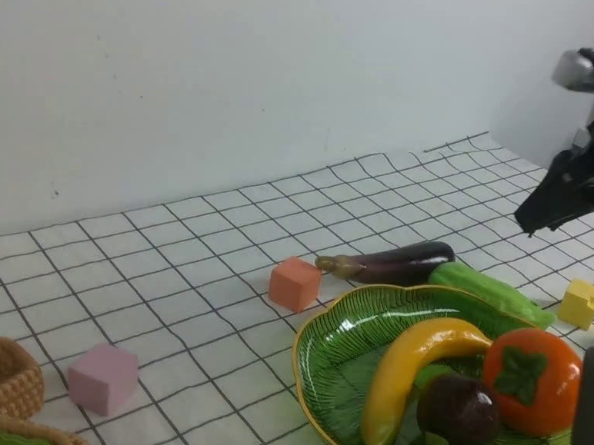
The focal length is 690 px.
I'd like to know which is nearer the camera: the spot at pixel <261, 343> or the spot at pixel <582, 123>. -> the spot at pixel <261, 343>
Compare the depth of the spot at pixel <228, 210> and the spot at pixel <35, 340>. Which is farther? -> the spot at pixel <228, 210>
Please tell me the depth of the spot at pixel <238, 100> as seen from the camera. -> 78.0 cm
